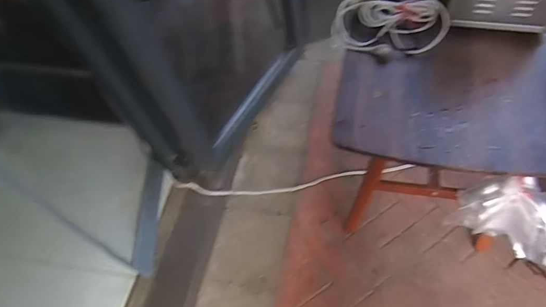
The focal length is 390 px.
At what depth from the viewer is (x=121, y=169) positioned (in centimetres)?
145.3

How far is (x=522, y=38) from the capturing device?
96.3cm

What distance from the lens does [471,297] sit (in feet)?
4.484

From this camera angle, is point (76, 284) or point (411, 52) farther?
point (76, 284)

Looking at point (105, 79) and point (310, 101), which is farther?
point (310, 101)

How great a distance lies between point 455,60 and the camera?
0.976 meters

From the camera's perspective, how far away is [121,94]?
1.240 m

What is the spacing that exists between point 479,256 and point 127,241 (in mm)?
1280

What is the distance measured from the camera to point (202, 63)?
1886mm

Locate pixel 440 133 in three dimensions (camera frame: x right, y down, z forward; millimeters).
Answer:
(392, -47, 871)

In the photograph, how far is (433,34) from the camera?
3.455 feet

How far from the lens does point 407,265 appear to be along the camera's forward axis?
1.453m

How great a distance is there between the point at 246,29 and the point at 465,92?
1.210 metres

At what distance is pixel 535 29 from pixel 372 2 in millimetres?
451

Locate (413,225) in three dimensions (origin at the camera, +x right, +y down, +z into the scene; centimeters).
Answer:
(56.1, 28.7, 150.8)

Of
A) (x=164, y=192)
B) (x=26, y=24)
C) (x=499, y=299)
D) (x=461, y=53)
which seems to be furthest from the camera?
(x=164, y=192)

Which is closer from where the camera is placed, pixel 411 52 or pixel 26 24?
pixel 411 52

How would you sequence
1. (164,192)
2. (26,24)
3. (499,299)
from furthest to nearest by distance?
(164,192)
(499,299)
(26,24)

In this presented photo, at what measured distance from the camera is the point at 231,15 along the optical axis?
6.061ft

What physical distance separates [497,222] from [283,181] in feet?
2.913

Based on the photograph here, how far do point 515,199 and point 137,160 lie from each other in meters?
1.266

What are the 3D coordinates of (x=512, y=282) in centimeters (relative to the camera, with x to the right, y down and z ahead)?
(86.6, 46.7, 134.2)

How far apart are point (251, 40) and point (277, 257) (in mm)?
1029
